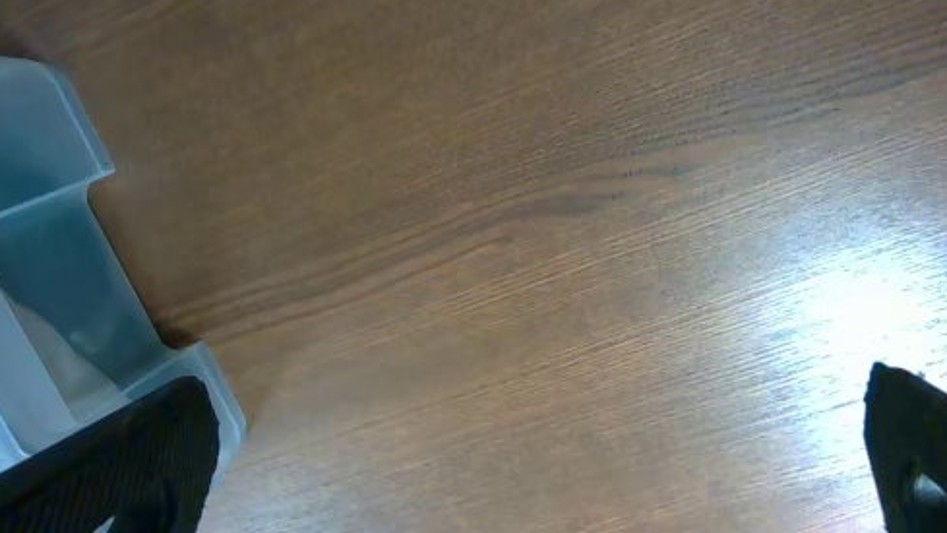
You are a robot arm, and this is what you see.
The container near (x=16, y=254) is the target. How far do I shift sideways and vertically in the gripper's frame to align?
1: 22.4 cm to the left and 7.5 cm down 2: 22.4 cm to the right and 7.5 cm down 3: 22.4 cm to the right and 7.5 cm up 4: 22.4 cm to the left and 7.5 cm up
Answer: 1
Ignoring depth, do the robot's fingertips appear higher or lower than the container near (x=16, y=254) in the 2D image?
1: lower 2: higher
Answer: 1
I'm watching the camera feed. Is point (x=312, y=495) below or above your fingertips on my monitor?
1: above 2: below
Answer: 2
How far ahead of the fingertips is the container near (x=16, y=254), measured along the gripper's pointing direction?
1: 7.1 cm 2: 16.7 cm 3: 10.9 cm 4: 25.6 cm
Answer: 2
